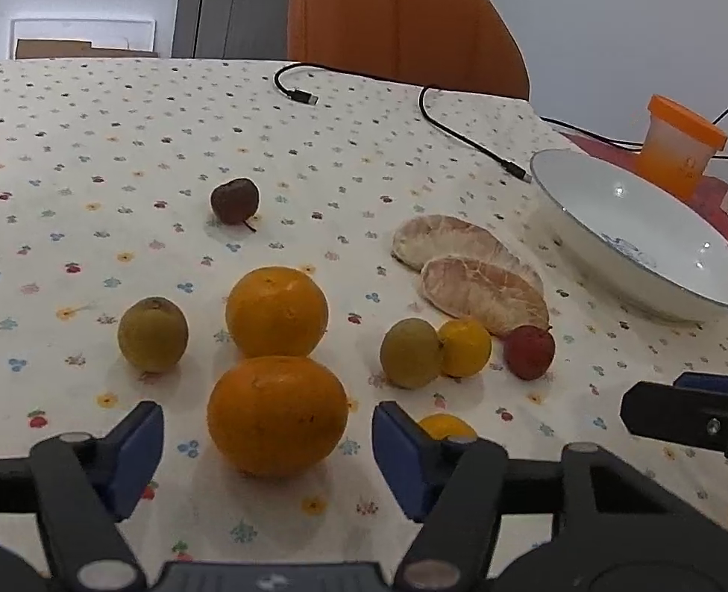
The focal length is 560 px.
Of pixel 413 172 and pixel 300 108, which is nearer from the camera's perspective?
pixel 413 172

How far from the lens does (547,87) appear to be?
1.325 meters

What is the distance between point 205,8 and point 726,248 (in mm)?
1557

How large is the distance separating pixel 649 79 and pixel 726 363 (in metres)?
0.942

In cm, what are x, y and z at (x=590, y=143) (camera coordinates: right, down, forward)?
(30.0, -19.2, 66.3)

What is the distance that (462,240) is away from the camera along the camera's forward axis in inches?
11.86

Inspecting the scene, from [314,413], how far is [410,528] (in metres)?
0.052

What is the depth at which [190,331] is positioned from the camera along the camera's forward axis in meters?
0.213

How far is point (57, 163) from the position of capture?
0.288 m

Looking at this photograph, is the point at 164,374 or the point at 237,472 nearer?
the point at 237,472

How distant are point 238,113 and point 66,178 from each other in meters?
0.168

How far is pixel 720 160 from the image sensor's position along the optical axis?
87.9cm

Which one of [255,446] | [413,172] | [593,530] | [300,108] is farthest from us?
[300,108]

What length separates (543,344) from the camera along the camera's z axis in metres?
0.240

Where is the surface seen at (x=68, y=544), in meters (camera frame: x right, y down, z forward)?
(-0.037, 0.033, 0.060)

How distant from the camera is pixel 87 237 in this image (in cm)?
24.2

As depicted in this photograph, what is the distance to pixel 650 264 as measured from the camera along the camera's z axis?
0.385 meters
